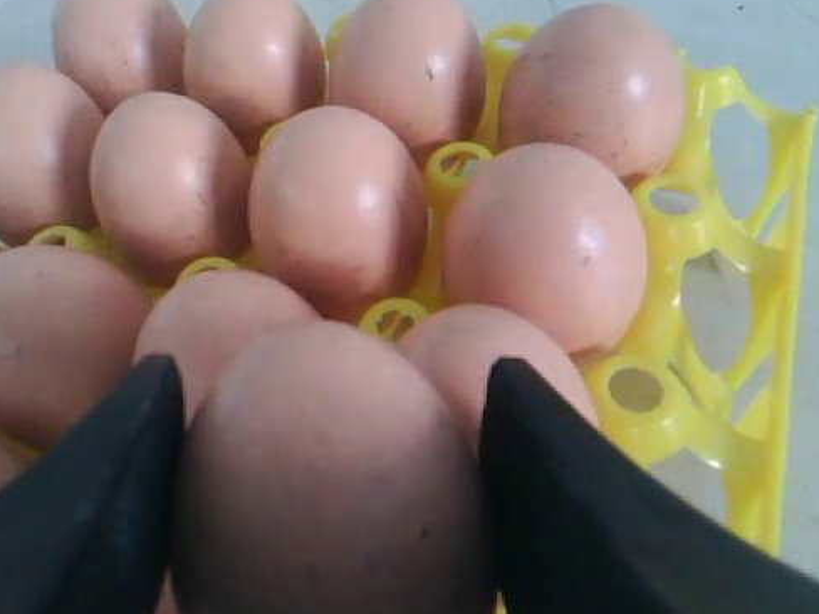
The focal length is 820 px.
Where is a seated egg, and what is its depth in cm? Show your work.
Position in the image: (339, 205)
Opposite edges: (260, 151), (418, 265)
Size in pixels = √((418 − 260)² + (265 − 151)²) = 195 px
Real size ≈ 4.3 cm
Depth = focal length × real size / size in pixels = 820 × 4.3 / 195 = 18.1 cm
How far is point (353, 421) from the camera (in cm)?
9.4
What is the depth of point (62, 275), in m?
0.18
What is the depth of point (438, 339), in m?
0.14
